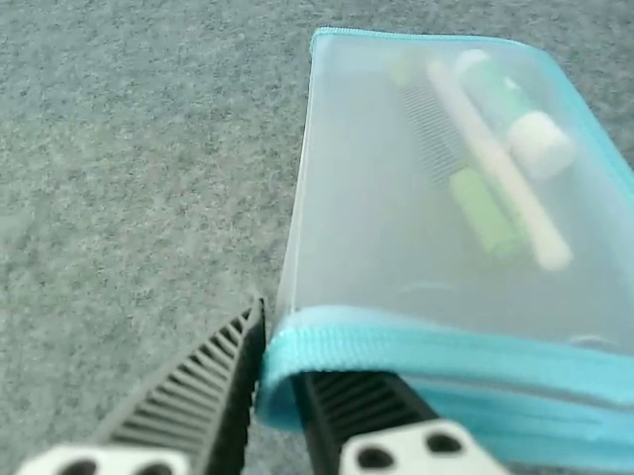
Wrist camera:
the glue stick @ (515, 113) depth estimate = 209 mm
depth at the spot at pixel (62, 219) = 221 mm
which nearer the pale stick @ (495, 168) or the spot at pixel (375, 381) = the spot at pixel (375, 381)
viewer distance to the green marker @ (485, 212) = 191 mm
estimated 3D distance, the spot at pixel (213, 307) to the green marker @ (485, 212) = 123 mm
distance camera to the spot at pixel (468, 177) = 199 mm
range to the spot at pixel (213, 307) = 190 mm
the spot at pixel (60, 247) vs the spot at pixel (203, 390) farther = the spot at pixel (60, 247)
